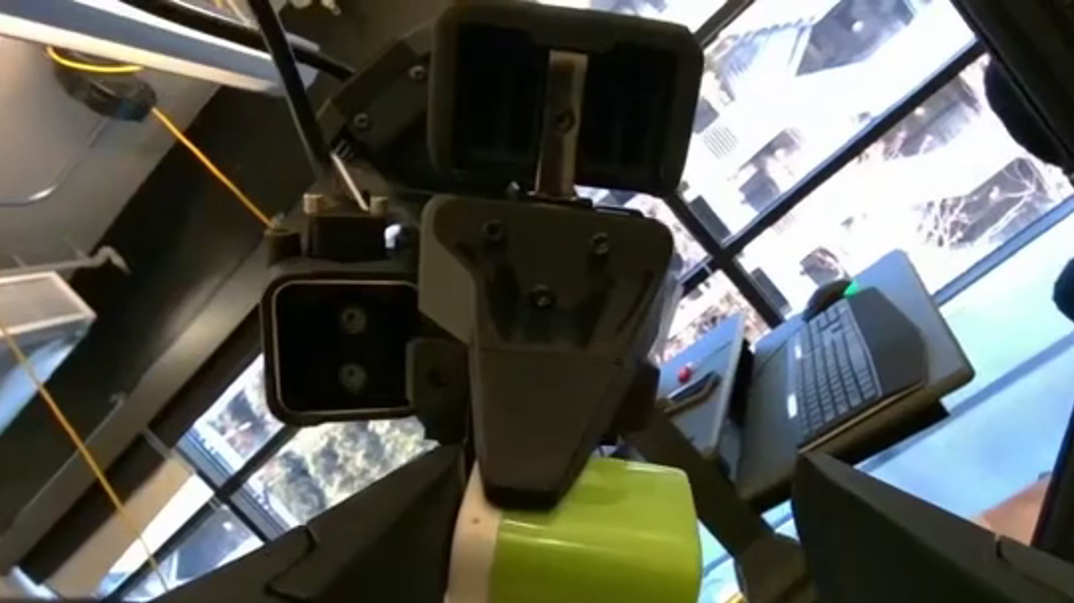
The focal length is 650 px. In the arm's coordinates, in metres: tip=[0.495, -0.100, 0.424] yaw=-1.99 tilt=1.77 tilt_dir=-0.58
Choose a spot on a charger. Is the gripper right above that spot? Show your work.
Charger: pixel (571, 568)
Where the gripper would land: (626, 477)
Error right in the image ≈ -0.013 m
Error up in the image ≈ -0.015 m
Image right, in the arm's axes = (cos(yaw), sin(yaw)) = (cos(-1.99), sin(-1.99)) = (-0.407, -0.913)
Image up, in the arm's axes = (-sin(yaw), cos(yaw)) = (0.913, -0.407)
Move = error right × image right + error up × image up = -0.013 × (-0.407, -0.913) + (-0.015) × (0.913, -0.407) = (-0.008, 0.018) m
Target = tip + move = (0.495, -0.100) + (-0.008, 0.018) = (0.487, -0.082) m
Length of the move = √((-0.008)² + 0.018²) = 0.01970 m
Lined up (within 0.02 m)? 0.01970 < 0.02, so yes
